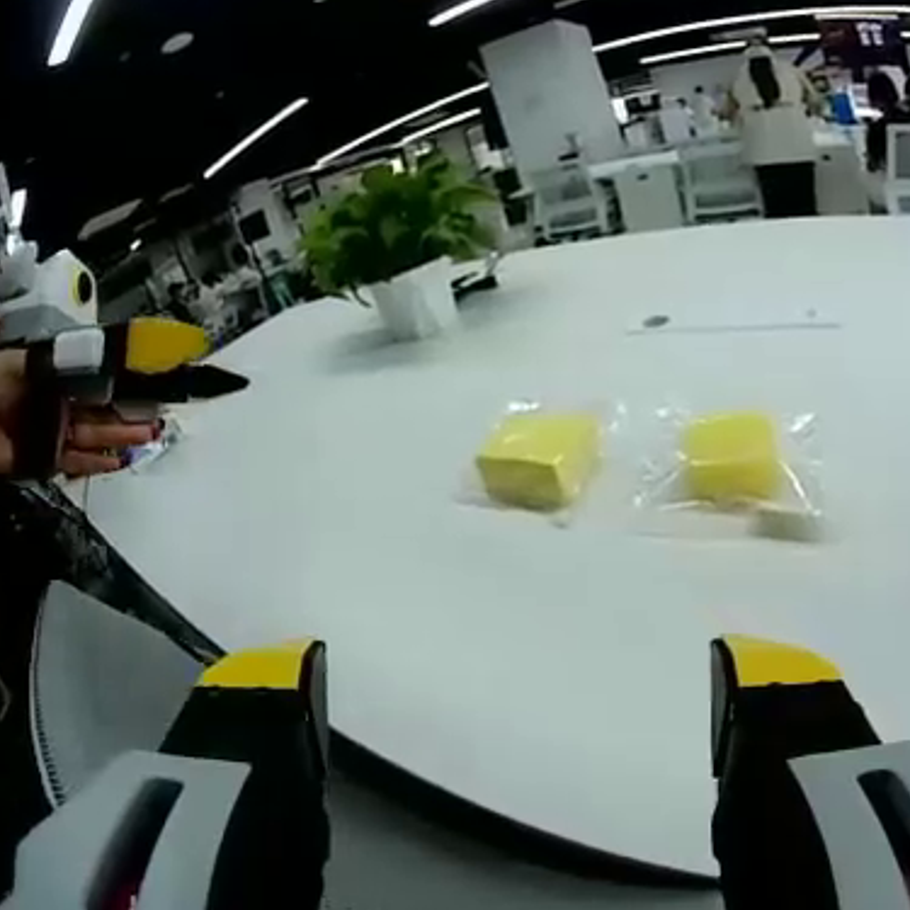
Prompt: If you numbered the potted plant @ 387,236 and the yellow silicone block @ 539,459 from left to right, which would get number 1: the yellow silicone block @ 539,459 or the potted plant @ 387,236?
Response: the potted plant

Prompt: If the gripper drifted off the yellow silicone block @ 539,459 and ended up over the potted plant @ 387,236, which way did it drift, right or left?
Response: left

Prompt: Of the statements the potted plant @ 387,236 is nearer or the yellow silicone block @ 539,459 is nearer, regarding closeness to the lens, which one is an error?
Response: the potted plant is nearer

Prompt: In a depth map coloured red for near and blue for far, would the yellow silicone block @ 539,459 be redder than the potted plant @ 387,236?
Response: yes

